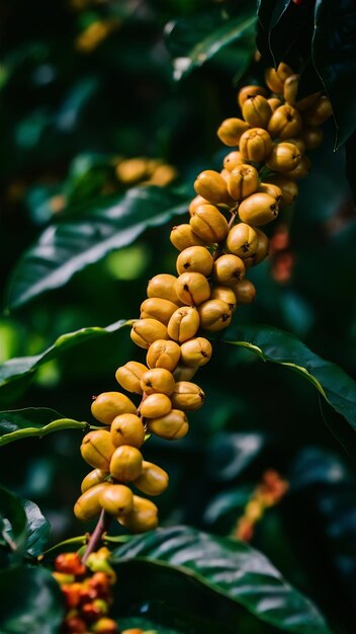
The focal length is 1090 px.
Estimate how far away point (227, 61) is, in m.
0.603
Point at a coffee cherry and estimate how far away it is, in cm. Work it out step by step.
Position in the image: (111, 406)
Edge pixels: (91, 410), (132, 403)
Apparent size = sqrt((132 - 91)**2 + (410 - 403)**2) = 42 px
Physical size ~ 1.4 cm
Depth = focal length * physical size / apparent size = 1090 * 1.4 / 42 = 36.3 cm
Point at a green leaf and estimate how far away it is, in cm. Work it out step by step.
Position in the image: (89, 239)
Edge pixels: (8, 288), (174, 192)
Apparent size = sqrt((174 - 8)**2 + (288 - 192)**2) = 192 px
Physical size ~ 8.9 cm
Depth = focal length * physical size / apparent size = 1090 * 8.9 / 192 = 50.5 cm
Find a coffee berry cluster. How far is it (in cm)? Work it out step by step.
Position in the image: (200, 294)
Edge pixels: (91, 517), (297, 75)
Apparent size = sqrt((297 - 91)**2 + (517 - 75)**2) = 488 px
Physical size ~ 17.3 cm
Depth = focal length * physical size / apparent size = 1090 * 17.3 / 488 = 38.6 cm
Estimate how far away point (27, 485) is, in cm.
68.5
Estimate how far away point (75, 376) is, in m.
0.676
